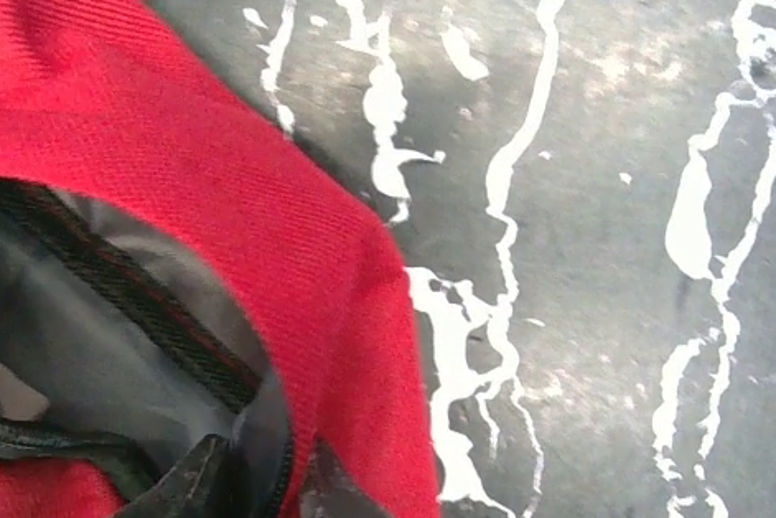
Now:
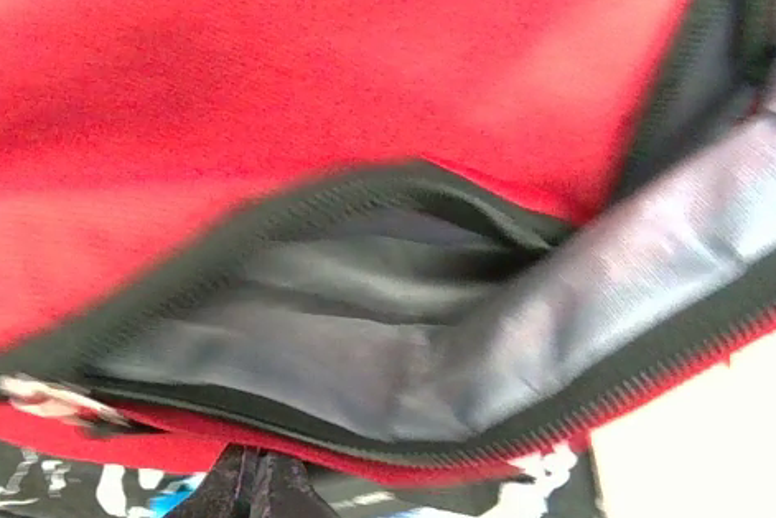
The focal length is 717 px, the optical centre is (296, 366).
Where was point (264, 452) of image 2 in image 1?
on the gripper
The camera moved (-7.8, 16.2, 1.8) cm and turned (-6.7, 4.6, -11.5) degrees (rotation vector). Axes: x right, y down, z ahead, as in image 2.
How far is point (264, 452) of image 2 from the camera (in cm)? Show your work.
Same point in image 1: it moves with the camera, so can't triangulate
Depth ≈ 13.0 cm
